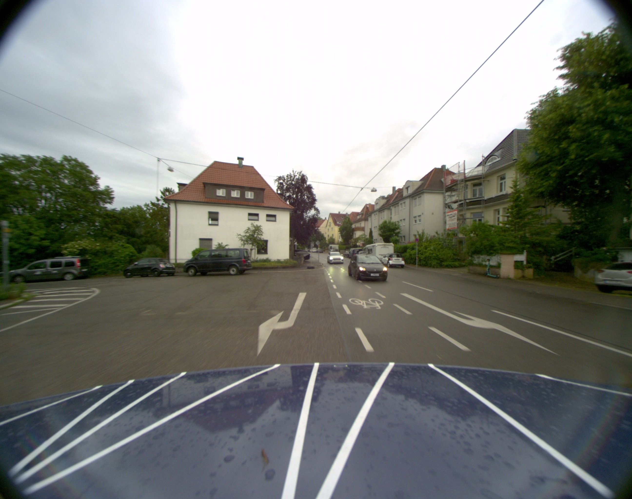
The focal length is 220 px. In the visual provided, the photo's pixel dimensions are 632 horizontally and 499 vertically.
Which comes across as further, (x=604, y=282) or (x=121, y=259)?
(x=121, y=259)

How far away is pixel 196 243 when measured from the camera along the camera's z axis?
23.0 m

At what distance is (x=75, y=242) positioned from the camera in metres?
19.0

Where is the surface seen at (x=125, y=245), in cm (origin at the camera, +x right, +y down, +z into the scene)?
(-1769, -61, 2049)

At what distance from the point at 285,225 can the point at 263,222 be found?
8.48 feet

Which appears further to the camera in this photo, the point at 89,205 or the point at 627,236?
the point at 89,205

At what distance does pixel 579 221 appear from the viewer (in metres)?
16.4

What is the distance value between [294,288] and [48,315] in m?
7.83

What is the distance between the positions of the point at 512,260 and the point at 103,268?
31.6 meters

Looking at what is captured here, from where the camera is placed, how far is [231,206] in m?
23.4

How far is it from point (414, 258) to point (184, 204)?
24681mm

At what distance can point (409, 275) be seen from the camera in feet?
51.9

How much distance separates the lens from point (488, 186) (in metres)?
22.8

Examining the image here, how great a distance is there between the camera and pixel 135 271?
1650cm

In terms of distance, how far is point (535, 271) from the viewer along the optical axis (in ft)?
47.0

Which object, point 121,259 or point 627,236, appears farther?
point 121,259

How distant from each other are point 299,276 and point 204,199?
47.2 ft

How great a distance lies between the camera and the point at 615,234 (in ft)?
45.0

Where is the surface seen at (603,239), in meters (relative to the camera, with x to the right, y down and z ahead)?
(20.73, -0.88, 16.05)

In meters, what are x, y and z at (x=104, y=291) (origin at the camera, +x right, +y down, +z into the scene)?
(-10.27, 1.89, 10.70)

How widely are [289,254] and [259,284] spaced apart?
1472 cm

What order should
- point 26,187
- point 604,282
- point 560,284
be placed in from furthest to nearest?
point 26,187
point 560,284
point 604,282

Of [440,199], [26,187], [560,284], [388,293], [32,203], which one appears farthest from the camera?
[440,199]
